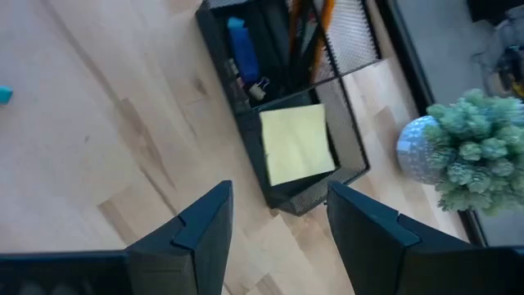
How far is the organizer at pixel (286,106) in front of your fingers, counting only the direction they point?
about 19.2 cm
